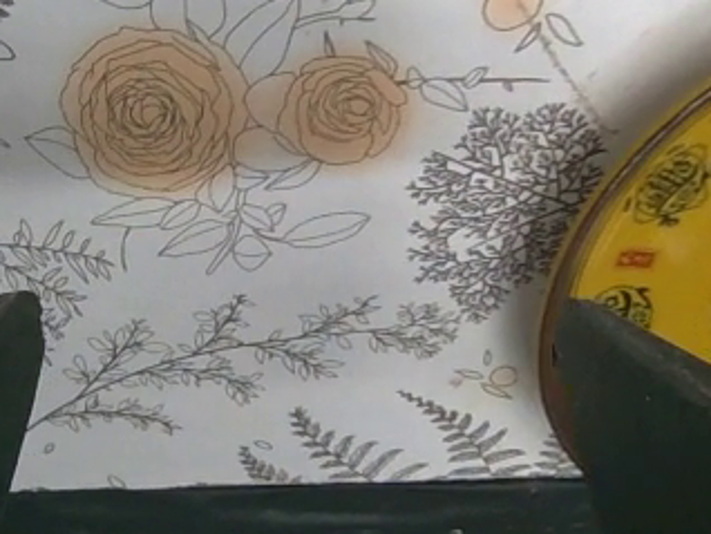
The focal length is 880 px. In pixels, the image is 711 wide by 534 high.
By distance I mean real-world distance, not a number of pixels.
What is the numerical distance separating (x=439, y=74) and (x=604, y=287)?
2.76 inches

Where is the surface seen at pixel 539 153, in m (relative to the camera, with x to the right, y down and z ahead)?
(0.042, -0.027, 0.204)

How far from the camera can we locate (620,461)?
0.125m

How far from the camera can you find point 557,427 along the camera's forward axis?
8.90 inches

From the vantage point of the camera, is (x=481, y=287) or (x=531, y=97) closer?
(x=531, y=97)

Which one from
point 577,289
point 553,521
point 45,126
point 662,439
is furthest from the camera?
point 553,521

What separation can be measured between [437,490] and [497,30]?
139mm

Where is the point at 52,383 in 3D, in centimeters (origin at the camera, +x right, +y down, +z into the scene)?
(-7.8, 3.0, 22.5)

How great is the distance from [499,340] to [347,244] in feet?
0.168

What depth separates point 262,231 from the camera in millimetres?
207

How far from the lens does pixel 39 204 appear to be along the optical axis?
196mm

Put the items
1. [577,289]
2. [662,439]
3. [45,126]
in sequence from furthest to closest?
[577,289] > [45,126] > [662,439]

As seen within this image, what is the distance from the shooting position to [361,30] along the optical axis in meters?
0.183

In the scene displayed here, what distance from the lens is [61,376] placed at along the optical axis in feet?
0.734

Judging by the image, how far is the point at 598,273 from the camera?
21.7 centimetres

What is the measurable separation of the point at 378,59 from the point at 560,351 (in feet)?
0.243

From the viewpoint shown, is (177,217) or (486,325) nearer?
(177,217)

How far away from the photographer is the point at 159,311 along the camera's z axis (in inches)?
8.50

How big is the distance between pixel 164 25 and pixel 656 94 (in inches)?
4.33

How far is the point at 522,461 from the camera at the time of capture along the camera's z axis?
0.848 ft

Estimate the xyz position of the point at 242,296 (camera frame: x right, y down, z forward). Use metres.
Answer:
(-0.028, 0.007, 0.216)

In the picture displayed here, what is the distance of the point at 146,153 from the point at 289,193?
3.4 cm

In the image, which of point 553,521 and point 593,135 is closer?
point 593,135
